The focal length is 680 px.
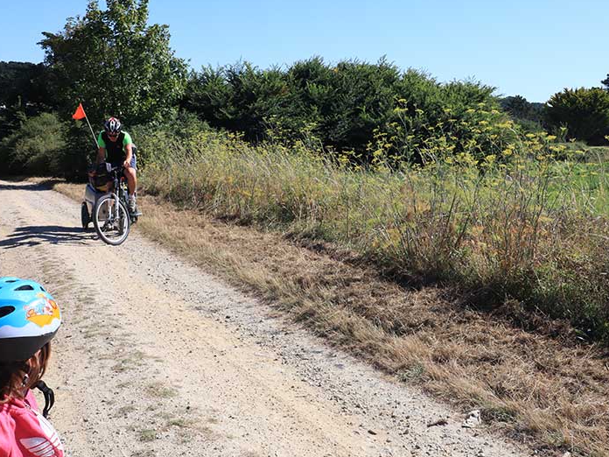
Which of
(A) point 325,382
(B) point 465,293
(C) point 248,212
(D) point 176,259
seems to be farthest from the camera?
(C) point 248,212

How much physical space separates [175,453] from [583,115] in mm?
38612

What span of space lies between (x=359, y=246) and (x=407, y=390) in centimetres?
389

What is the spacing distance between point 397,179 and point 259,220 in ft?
10.6

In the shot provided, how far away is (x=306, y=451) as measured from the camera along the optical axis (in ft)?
13.9

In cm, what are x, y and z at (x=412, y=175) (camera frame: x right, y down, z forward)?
(137, -67, 862)

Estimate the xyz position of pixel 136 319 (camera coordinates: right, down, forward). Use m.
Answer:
(-1.67, 0.91, 6.95)

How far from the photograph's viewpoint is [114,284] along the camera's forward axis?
8.40 metres

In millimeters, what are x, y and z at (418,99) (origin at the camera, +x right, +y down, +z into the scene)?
(4632, -5230, 27568)

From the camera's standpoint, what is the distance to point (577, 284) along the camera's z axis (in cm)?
588

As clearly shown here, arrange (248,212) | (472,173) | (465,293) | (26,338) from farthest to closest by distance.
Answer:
1. (248,212)
2. (472,173)
3. (465,293)
4. (26,338)

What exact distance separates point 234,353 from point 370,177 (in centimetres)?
498

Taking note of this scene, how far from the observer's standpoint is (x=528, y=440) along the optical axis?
4204 mm

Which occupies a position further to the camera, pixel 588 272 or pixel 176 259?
pixel 176 259

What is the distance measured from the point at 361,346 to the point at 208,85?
24.5 meters

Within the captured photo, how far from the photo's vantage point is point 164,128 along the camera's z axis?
78.3 feet

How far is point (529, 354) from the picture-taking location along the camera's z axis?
5294mm

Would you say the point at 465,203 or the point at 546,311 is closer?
the point at 546,311

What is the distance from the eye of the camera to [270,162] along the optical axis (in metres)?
13.4

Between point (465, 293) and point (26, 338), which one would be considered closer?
point (26, 338)

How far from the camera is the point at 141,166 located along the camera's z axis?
73.0 ft

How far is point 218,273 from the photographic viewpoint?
879cm

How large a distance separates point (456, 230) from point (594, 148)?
165 centimetres
